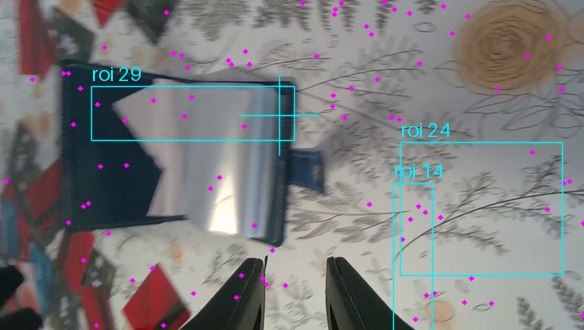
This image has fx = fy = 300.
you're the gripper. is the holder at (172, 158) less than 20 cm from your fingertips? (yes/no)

Yes

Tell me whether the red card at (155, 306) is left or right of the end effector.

Left

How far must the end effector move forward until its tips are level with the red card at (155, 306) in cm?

10.7 cm

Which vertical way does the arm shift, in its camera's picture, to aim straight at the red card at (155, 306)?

Down

